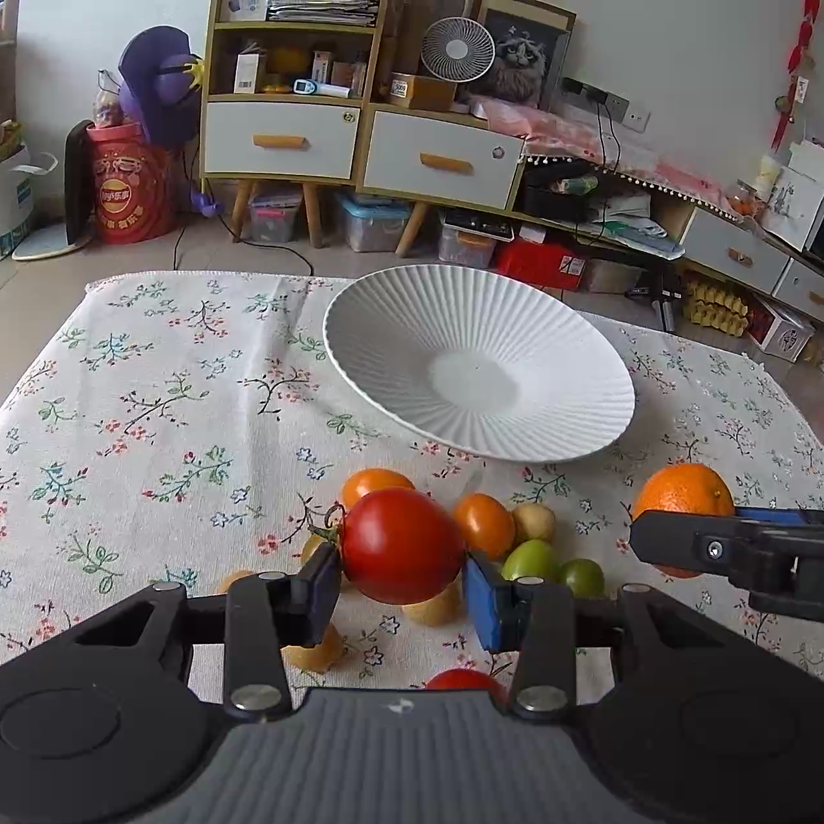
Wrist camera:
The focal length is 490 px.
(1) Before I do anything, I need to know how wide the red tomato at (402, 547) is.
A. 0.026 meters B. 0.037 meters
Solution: B.
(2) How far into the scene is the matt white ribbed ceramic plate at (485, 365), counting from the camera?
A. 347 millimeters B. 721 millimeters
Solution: A.
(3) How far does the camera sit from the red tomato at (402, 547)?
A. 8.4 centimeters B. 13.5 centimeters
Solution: B.
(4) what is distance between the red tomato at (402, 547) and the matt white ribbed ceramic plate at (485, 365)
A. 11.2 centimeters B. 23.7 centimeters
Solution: B.
